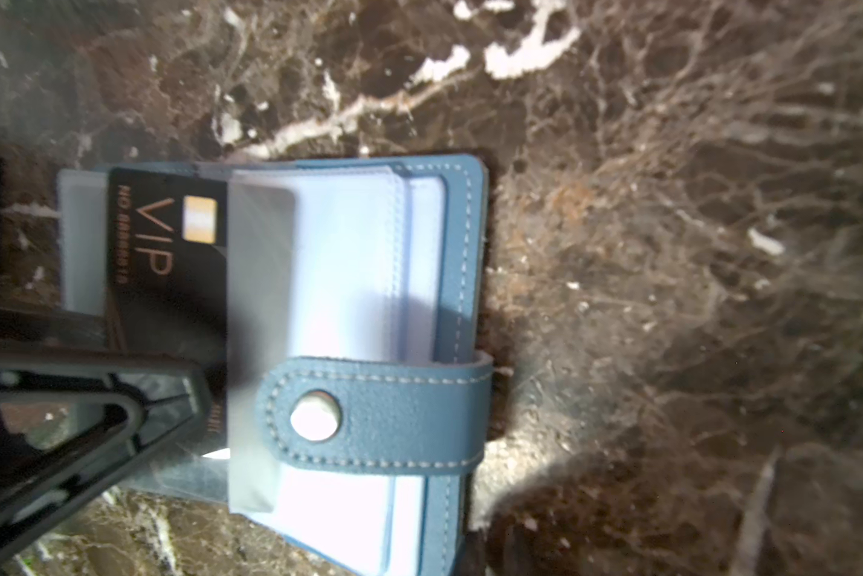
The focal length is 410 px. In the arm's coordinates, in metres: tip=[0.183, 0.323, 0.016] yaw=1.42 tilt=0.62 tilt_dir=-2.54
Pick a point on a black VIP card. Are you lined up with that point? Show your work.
Black VIP card: at (154, 269)
Going straight down, the gripper lands at: (495, 542)
Error right in the picture ≈ -0.087 m
Error up in the picture ≈ 0.063 m
Picture right, in the arm's axes = (cos(yaw), sin(yaw)) = (cos(1.42), sin(1.42)) = (0.150, 0.989)
Picture up, in the arm's axes = (-sin(yaw), cos(yaw)) = (-0.989, 0.150)
Move = error right * picture right + error up * picture up = -0.087 * (0.150, 0.989) + 0.063 * (-0.989, 0.150) = (-0.075, -0.077) m
New position = tip + move = (0.183, 0.323) + (-0.075, -0.077) = (0.108, 0.246) m
Length of the move = sqrt((-0.075)^2 + (-0.077)^2) = 0.107 m
Lined up (within 0.02 m)? 0.107 >= 0.02, so no
